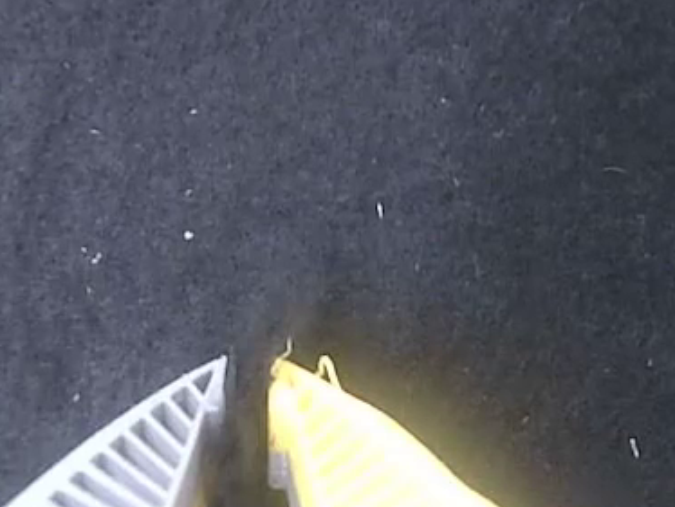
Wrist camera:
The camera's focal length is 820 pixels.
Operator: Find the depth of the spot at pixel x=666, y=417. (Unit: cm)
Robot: 14 cm
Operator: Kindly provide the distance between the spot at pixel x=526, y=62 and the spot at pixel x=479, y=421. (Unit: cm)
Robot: 6 cm
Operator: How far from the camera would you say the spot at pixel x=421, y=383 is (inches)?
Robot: 5 in
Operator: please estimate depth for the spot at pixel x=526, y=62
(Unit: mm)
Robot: 144 mm
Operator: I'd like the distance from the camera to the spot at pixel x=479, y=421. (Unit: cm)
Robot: 14 cm
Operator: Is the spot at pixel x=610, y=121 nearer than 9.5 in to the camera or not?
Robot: yes
